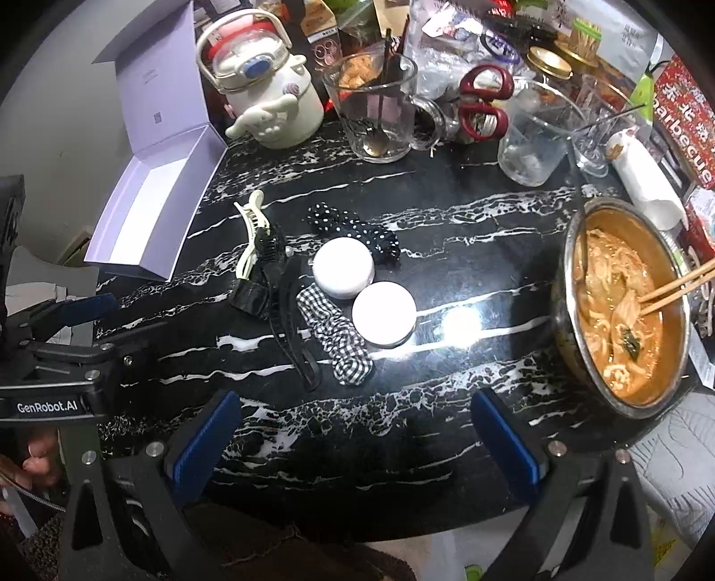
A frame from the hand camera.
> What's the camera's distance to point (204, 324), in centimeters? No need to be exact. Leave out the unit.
27
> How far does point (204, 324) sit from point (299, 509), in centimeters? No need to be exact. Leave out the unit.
22
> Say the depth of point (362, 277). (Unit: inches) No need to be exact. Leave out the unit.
9
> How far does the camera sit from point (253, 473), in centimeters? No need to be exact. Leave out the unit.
22
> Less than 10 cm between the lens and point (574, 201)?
No.
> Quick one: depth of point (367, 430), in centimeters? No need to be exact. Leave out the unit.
22
